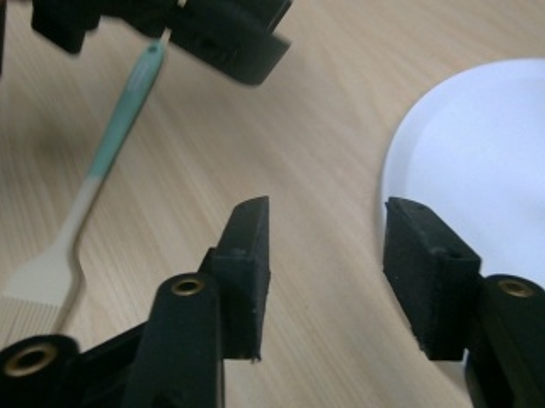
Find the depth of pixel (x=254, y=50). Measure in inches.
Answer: 5.3 in
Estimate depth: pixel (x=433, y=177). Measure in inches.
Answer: 7.4 in
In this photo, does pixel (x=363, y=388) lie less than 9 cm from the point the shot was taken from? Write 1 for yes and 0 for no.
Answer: 0
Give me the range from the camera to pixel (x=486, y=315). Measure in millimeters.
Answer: 63 mm
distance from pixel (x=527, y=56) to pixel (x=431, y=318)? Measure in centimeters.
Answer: 24.3 cm
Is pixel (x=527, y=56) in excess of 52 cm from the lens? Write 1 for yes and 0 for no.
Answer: 0
